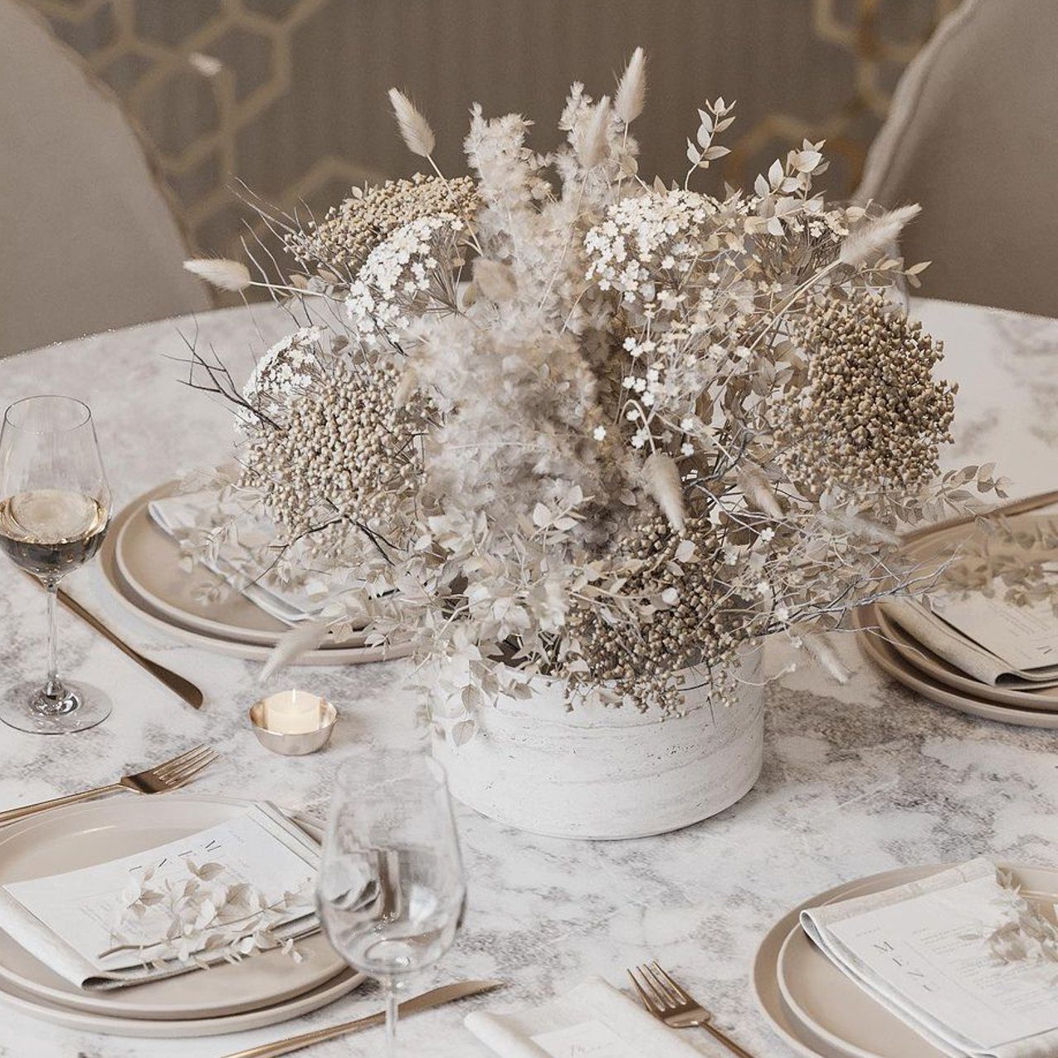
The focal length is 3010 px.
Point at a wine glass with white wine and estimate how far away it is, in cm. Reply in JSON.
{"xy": [49, 539], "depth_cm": 182.7}
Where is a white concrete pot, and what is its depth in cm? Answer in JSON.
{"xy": [610, 762], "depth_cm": 168.9}
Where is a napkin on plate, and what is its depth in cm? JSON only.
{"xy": [101, 888], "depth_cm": 164.4}
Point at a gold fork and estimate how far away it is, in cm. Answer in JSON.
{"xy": [129, 781], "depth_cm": 177.3}
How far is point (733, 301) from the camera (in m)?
1.628
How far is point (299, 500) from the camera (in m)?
1.678
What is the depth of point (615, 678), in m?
1.632
